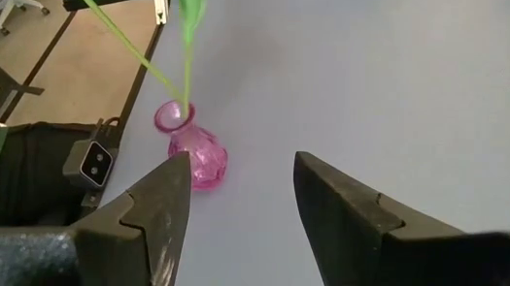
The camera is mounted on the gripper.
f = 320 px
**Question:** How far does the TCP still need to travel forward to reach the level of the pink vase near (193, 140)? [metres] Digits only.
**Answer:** 0.173

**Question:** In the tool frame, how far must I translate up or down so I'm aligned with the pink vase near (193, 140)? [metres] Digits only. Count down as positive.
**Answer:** 0.072

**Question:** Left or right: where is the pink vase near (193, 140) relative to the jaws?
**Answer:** left

